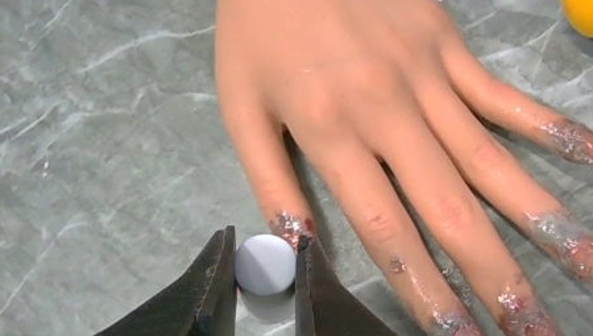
Roughly how far is point (40, 32) from point (527, 107) in the actual scene? No need to be exact.
9 inches.
Does point (334, 99) sit beyond the 3.4 inches mark from the camera? True or false?
True.
quick check: point (23, 160) or point (511, 277) closer to cam?
Point (511, 277).
Need depth of point (9, 90) from the camera. No need to be exact.
10 inches.
